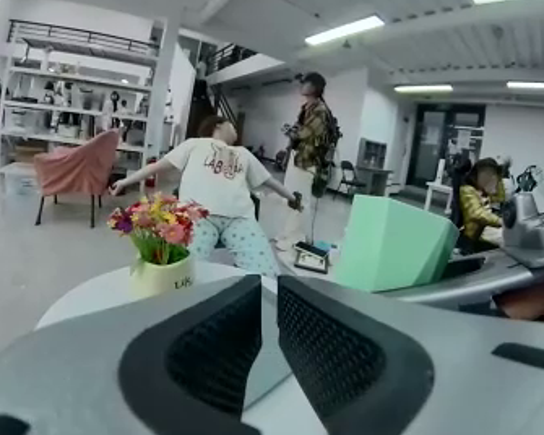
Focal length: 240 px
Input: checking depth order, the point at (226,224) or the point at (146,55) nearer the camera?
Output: the point at (226,224)
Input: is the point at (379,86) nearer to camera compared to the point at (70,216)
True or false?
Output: false
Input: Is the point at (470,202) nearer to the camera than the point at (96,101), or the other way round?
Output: the point at (470,202)
